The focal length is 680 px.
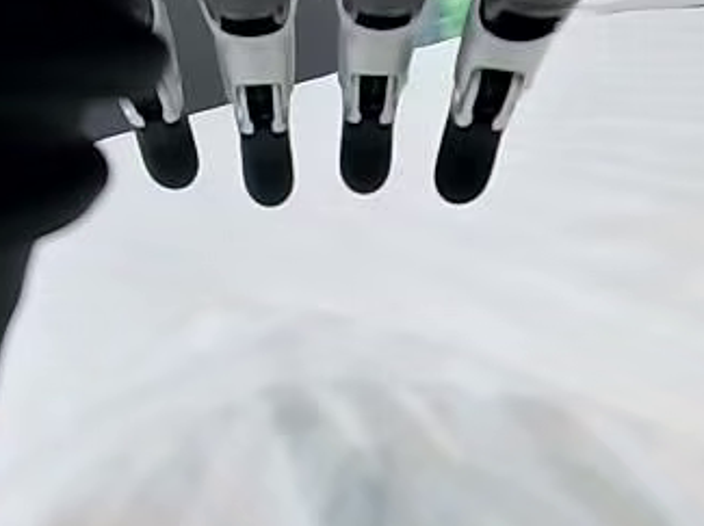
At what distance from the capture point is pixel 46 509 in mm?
188

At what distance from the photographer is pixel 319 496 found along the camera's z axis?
0.173 metres

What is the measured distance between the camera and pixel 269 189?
16.2 cm

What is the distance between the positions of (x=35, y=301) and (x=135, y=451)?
170 millimetres

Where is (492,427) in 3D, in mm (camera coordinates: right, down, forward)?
(38, 45, 187)

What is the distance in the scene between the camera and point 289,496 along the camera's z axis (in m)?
0.175

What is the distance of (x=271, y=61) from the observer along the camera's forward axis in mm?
143

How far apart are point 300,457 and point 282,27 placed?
114mm

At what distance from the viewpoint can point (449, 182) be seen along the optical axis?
15.9cm

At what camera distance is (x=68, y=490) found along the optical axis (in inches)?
7.60

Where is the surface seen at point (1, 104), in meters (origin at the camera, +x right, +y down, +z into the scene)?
(-0.029, -0.013, 0.054)

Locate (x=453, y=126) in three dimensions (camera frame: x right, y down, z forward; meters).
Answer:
(0.022, -0.030, 0.156)

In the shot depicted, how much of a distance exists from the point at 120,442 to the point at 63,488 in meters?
0.022

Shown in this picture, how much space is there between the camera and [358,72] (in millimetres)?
157

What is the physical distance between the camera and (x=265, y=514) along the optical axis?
0.560ft
